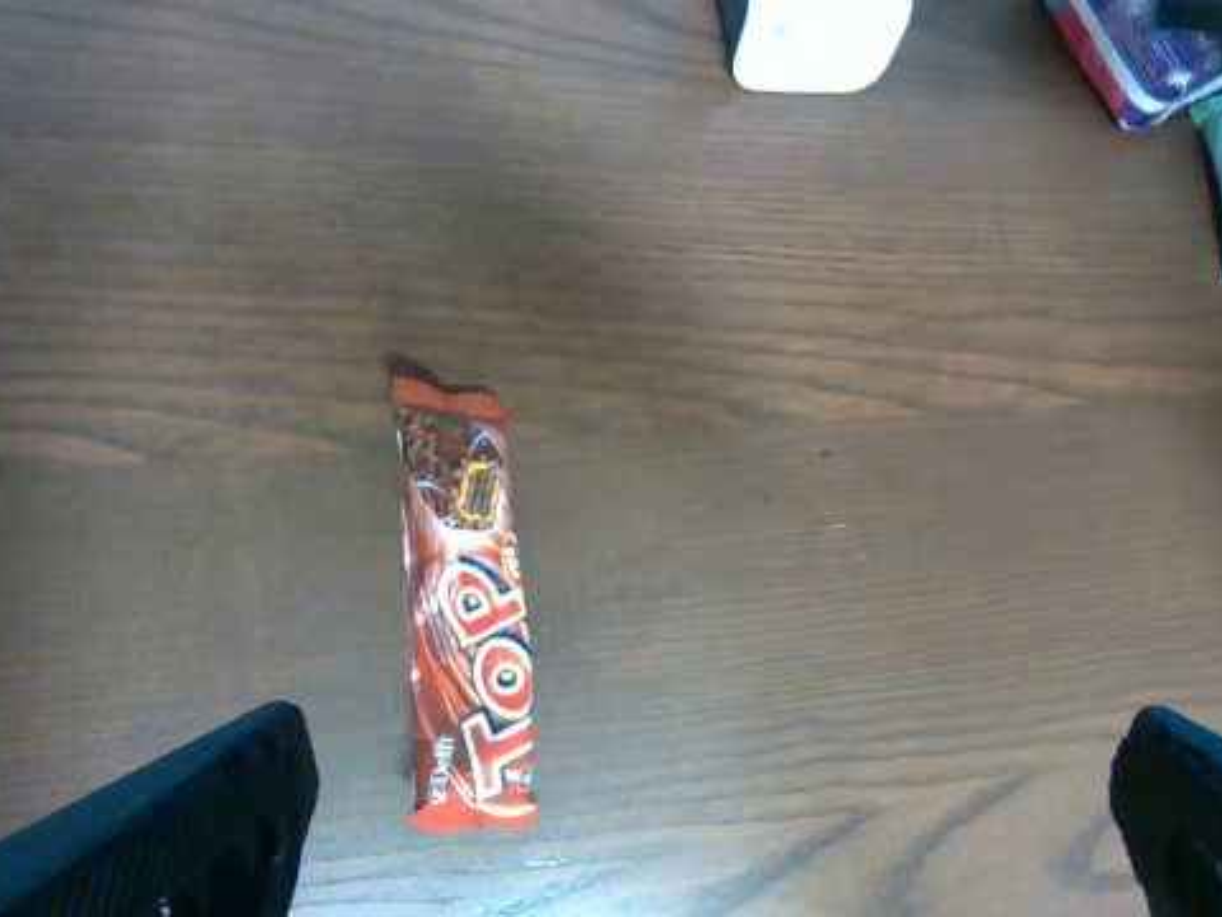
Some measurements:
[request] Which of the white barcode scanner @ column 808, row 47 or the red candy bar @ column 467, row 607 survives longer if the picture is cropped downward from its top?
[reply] the red candy bar
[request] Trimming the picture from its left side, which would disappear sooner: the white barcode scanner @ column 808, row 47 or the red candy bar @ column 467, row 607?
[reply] the red candy bar
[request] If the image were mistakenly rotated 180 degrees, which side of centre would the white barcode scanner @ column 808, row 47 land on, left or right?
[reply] left
